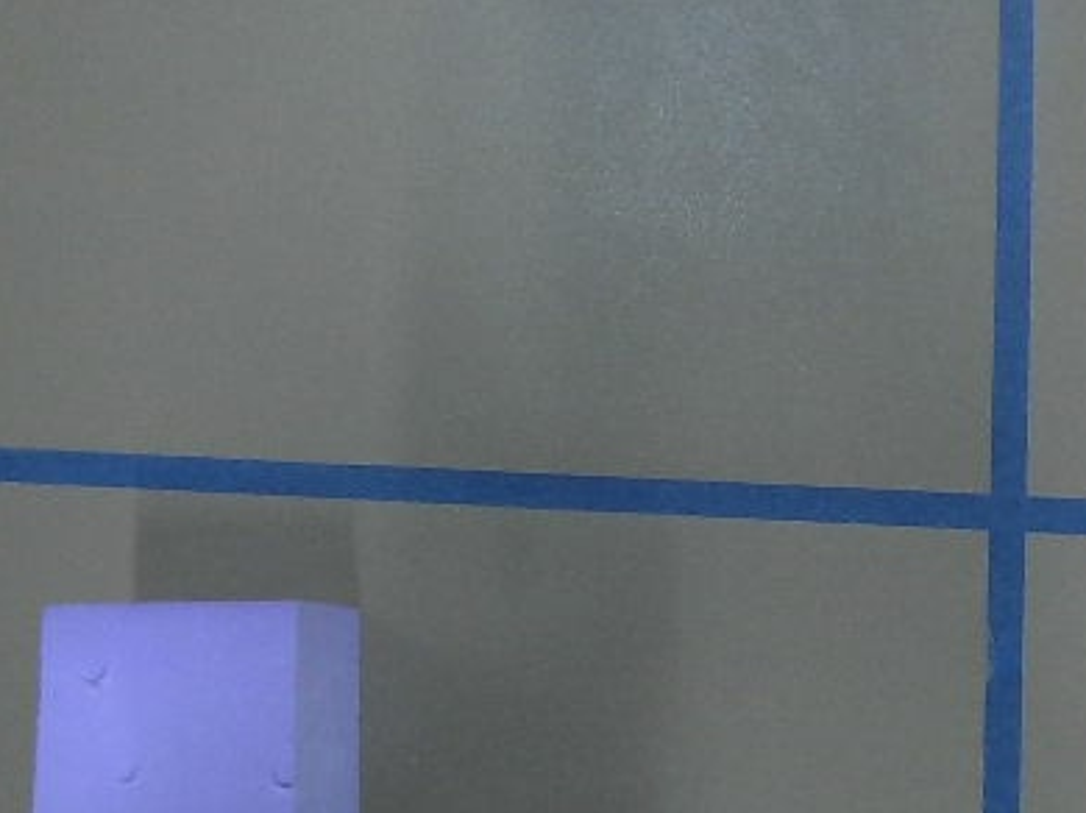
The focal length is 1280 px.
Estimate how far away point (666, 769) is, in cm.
35.4
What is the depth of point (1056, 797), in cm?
35.1
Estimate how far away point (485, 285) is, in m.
0.372
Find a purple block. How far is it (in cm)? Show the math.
Pixel: (196, 719)
Edges: (40, 733), (357, 733)
Span in the image = 357 - 40 = 317 px
Physical span ≈ 7.9 cm
Distance = focal length · physical span / span in the image = 1280 · 7.9 / 317 = 31.9 cm
